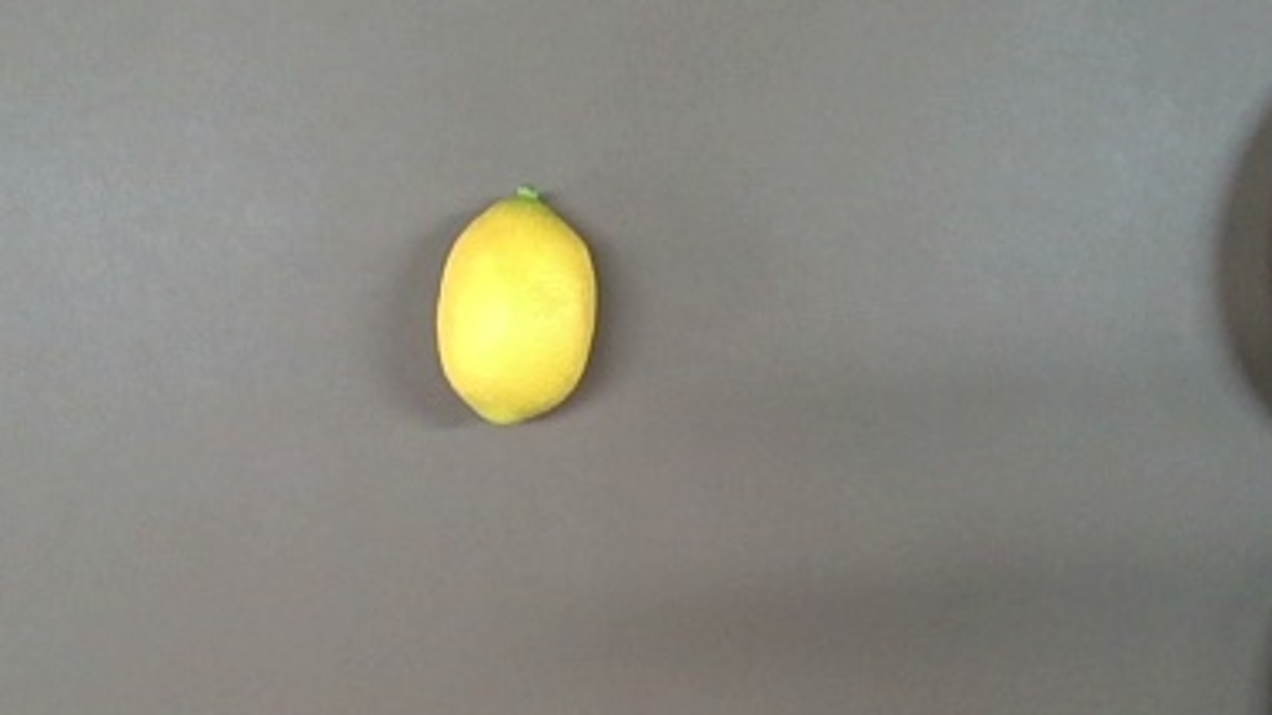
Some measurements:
The lemon @ 515,289 — how wide is it in reality? Tell me briefly.
Answer: About 6.1 cm across.
Estimate the actual length of the lemon @ 515,289. Tell me briefly.
Answer: 8.9 cm.
Distance of the lemon @ 515,289 from the lens? Tell me briefly.
Answer: It's roughly 49.5 cm from the lens.
